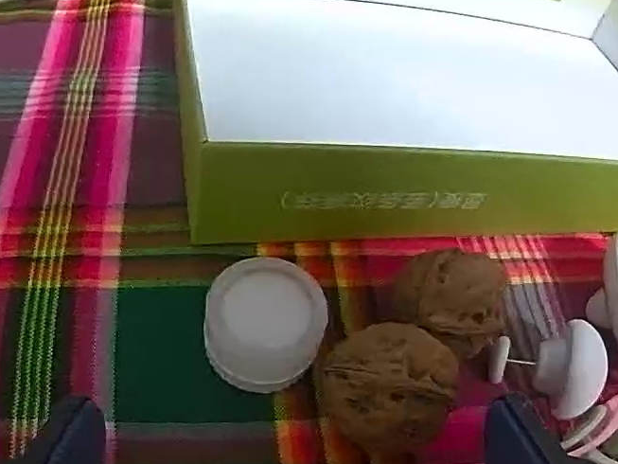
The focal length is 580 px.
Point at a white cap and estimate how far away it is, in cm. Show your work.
Pixel: (264, 311)
Edge pixels: (241, 388), (284, 260)
Size in pixels = sqrt((284 - 241)**2 + (388 - 260)**2) = 135 px
Actual size ~ 3.1 cm
Depth = focal length * actual size / size in pixels = 580 * 3.1 / 135 = 13.3 cm
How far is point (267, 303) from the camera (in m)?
0.130
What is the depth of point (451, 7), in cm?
26.9
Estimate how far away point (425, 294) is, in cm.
13.2
